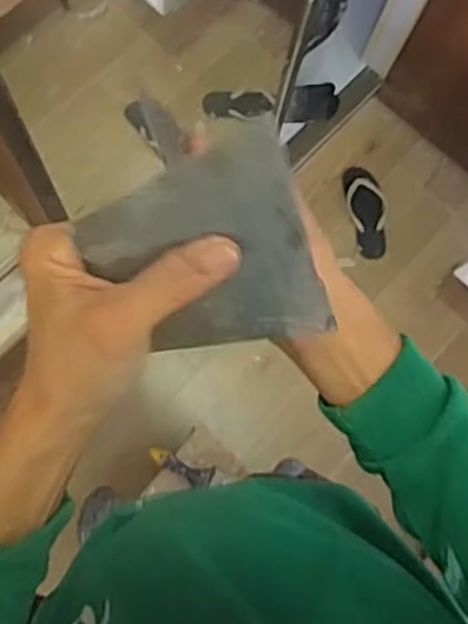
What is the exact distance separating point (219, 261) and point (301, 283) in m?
0.041

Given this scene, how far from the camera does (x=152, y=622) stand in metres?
0.408

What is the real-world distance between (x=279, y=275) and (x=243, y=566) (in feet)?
0.614

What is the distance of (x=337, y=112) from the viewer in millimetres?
1910

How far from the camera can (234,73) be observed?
2034mm

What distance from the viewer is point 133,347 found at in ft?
1.013

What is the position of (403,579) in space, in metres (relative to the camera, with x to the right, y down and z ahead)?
(0.099, 0.154, 0.471)

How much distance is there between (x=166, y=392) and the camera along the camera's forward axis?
1.811 metres

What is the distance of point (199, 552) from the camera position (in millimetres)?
454

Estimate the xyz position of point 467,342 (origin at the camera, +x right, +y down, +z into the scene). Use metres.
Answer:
(0.582, 0.065, 1.905)

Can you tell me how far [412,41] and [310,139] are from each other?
0.349 metres

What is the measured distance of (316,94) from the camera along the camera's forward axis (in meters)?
1.828

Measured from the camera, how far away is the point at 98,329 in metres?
0.302

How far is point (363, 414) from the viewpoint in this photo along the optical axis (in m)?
0.429

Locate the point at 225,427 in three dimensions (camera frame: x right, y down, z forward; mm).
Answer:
(-23, 270, 1857)

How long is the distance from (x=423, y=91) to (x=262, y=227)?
165.5cm

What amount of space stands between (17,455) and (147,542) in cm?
17.8
